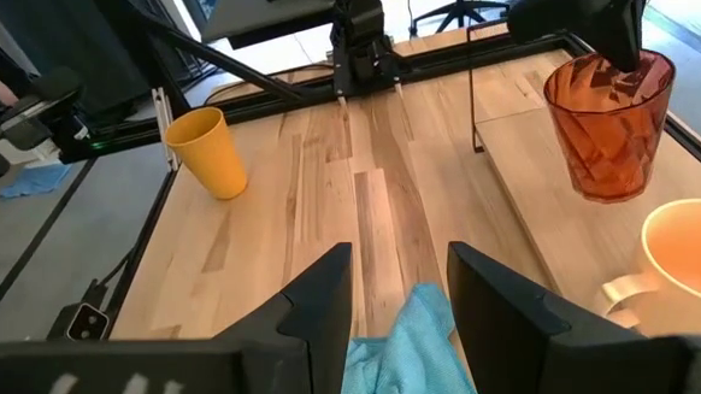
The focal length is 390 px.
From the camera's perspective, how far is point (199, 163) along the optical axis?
56.1 cm

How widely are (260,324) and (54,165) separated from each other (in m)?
3.46

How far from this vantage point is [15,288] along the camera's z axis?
1.98 m

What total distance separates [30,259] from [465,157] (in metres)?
2.44

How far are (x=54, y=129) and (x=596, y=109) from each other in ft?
3.05

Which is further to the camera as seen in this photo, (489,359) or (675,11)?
(675,11)

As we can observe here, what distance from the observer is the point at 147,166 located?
253.9cm

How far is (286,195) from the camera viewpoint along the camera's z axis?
1.974 ft

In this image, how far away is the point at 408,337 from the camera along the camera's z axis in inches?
14.02

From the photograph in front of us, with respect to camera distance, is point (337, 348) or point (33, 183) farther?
point (33, 183)

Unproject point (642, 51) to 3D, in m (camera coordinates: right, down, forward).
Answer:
(0.257, -0.128, 0.327)

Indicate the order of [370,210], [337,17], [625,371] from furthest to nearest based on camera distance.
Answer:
[337,17] > [370,210] > [625,371]

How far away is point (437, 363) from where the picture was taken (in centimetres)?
33.9

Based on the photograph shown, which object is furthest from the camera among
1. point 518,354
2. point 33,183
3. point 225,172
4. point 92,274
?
point 33,183

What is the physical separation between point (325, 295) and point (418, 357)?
308mm

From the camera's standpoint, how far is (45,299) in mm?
1882

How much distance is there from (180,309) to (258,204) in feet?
0.60

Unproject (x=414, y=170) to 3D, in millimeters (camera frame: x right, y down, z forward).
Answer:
(96, -39, 574)

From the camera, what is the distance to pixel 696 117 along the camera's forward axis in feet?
5.71

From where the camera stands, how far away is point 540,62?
2.312ft

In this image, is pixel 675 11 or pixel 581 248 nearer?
pixel 581 248

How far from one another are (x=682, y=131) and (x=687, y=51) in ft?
7.75

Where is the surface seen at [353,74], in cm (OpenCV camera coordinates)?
(0.7, -23.5, 74.5)
